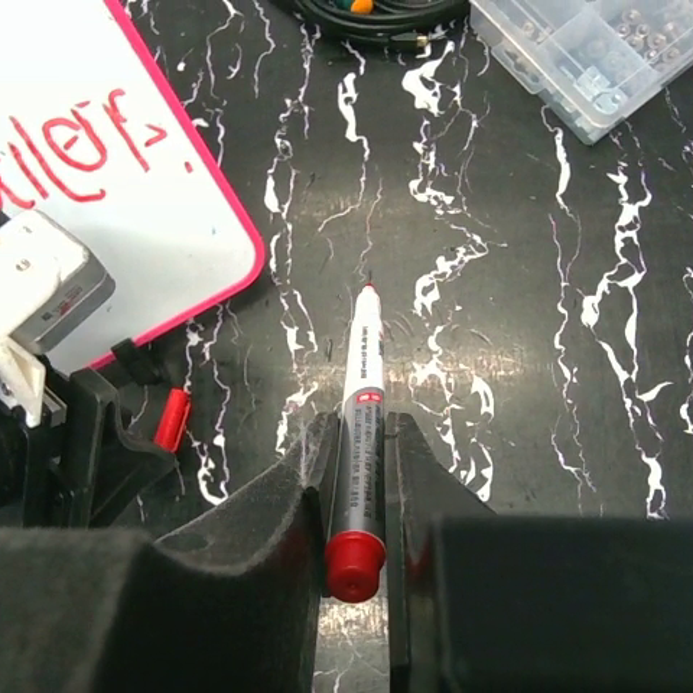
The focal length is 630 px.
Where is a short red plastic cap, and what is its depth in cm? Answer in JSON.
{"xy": [354, 549], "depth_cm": 10.5}
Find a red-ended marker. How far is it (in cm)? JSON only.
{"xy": [179, 403], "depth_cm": 38.9}
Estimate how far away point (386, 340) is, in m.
0.405
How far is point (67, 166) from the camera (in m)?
0.311
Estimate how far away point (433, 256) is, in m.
0.414
